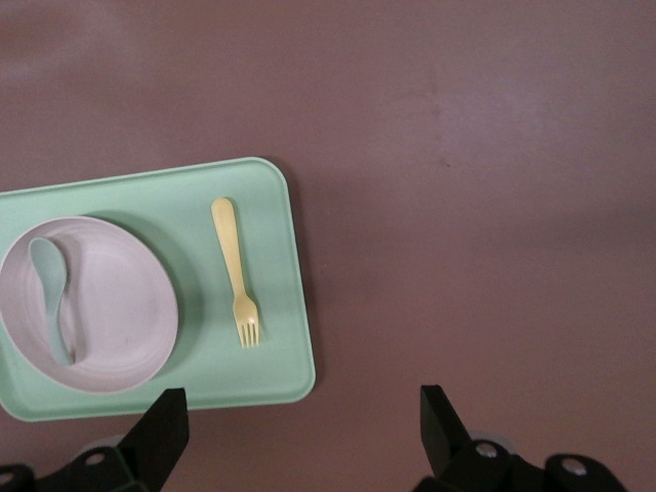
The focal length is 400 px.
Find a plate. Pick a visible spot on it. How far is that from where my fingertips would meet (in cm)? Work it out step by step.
Where the fingertips would meet: at (304, 392), depth ≈ 16.4 cm
Plate: at (119, 306), depth ≈ 43.5 cm
Forward = object depth − fingertip depth = 43.5 − 16.4 = 27.1 cm
Right of the fingertips ≈ -22.2 cm
Down from the fingertips ≈ 0.6 cm
Total distance = √(forward² + right² + down²) = √(27.1² + (-22.2)² + 0.6²) = 35.0 cm
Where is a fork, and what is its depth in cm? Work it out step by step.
Pixel: (244, 310)
Edge pixels: (218, 198), (253, 346)
Apparent size = √((253 − 218)² + (346 − 198)²) = 152 px
True size ≈ 16.1 cm
Distance from the camera = focal length × true size ÷ apparent size = 400 × 16.1 ÷ 152 = 42.4 cm
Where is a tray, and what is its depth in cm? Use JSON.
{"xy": [160, 205], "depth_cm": 40.8}
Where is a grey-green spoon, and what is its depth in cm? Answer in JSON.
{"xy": [48, 261], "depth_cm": 41.6}
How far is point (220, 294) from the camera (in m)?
0.424
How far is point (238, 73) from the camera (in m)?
0.377
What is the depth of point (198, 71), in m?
0.379
